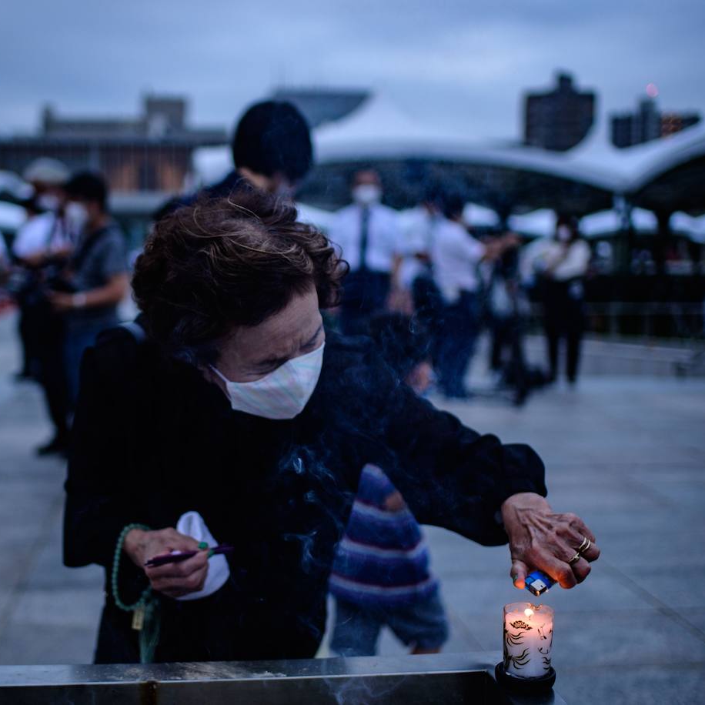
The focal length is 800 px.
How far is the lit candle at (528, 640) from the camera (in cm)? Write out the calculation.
Endpoints: (528, 602), (527, 678)
Real span ≈ 11.5 cm
Apparent span = √((528 − 527)² + (678 − 602)²) = 76 px
Distance = focal length × real span / apparent span = 800 × 11.5 / 76 = 121.1 cm
